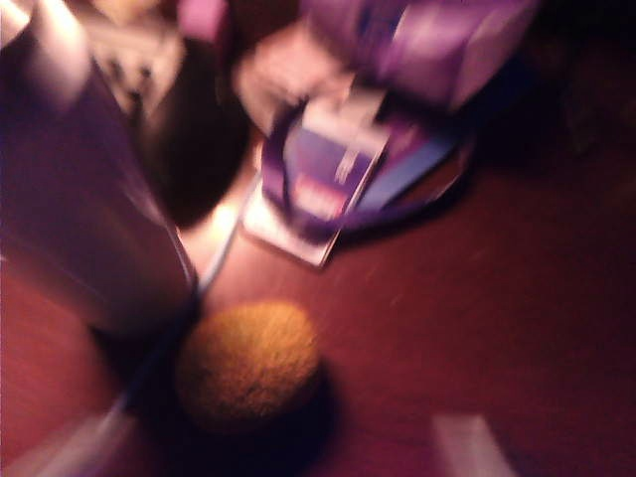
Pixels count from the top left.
(1) How far ahead of the fingertips, along the gripper's axis, is the kiwi at pixel (x=249, y=363)?
[1] 153 mm [2] 270 mm [3] 87 mm
Solution: 3
(2) How far in front of the end effector tip, along its axis, is the bottle at pixel (x=70, y=179)?
[1] 60 mm [2] 271 mm [3] 99 mm [4] 164 mm
Solution: 1
(3) is the gripper right of the kiwi at pixel (x=249, y=363)
[1] Yes [2] No
Solution: 1
(4) The bottle at pixel (x=70, y=179), left of the hand or right of it?
[1] left [2] right
Solution: 1
